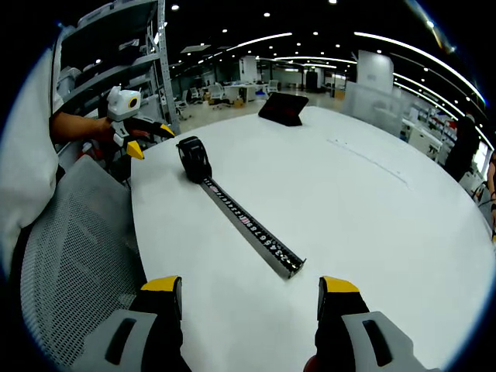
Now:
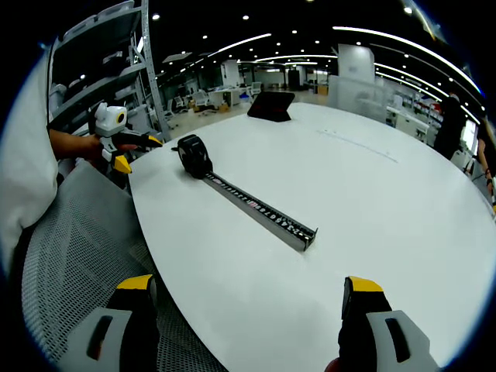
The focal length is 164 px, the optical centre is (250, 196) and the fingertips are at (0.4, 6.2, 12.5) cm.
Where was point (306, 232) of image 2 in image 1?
[294, 261]
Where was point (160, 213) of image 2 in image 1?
[155, 216]
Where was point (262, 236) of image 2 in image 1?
[249, 257]
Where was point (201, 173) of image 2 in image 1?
[199, 177]
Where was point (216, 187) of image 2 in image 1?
[212, 195]
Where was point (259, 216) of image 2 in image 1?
[249, 235]
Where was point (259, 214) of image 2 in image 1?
[249, 232]
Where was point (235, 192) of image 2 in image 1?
[229, 204]
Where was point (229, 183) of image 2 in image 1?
[225, 192]
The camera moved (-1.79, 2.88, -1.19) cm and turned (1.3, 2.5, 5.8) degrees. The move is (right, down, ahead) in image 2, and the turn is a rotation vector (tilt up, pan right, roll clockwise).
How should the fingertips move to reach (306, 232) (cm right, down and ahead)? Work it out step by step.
In image 1: (294, 261)
Lens distortion: too large to triangulate
Depth by eye ≈ 18.8 cm
Right of the camera ≈ 6.8 cm
Down from the camera ≈ 4.4 cm
Offset = (right, down, depth) − fingertips = (6.8, 4.4, 18.8) − (0.4, 6.2, 12.5) = (6.4, -1.8, 6.3) cm
Would the fingertips close on that exact spot? no
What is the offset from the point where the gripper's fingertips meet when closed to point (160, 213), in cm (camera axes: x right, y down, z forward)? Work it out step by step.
In image 1: (155, 216)
Lens distortion: too large to triangulate
Depth by eye ≈ 26.1 cm
Right of the camera ≈ -16.1 cm
Down from the camera ≈ 3.0 cm
Offset = (right, down, depth) − fingertips = (-16.1, 3.0, 26.1) − (0.4, 6.2, 12.5) = (-16.5, -3.2, 13.6) cm
Would the fingertips close on that exact spot? no
